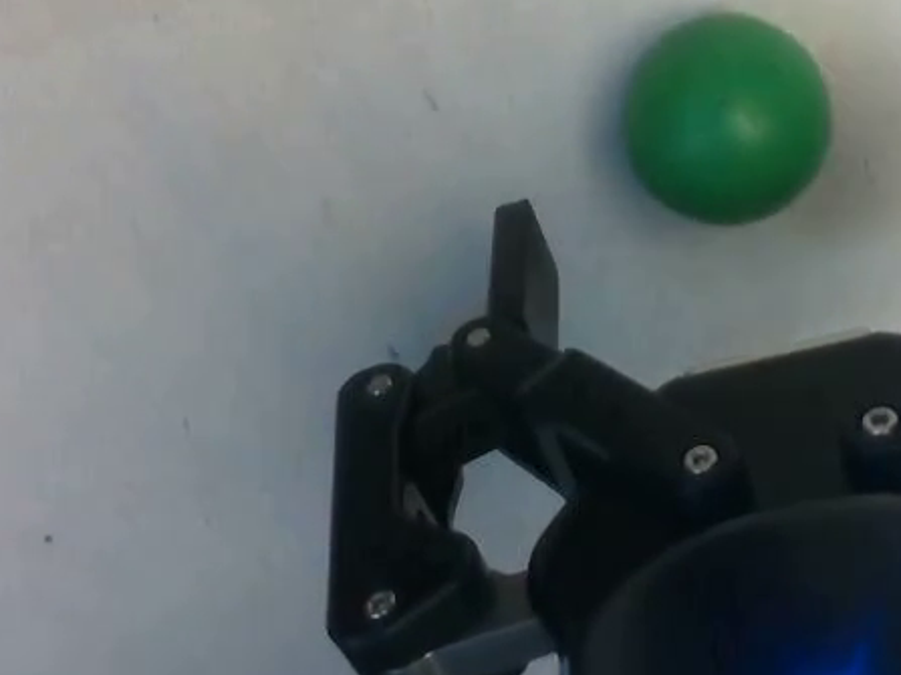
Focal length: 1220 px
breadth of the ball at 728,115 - 1.7in
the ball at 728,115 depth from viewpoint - 9.4in
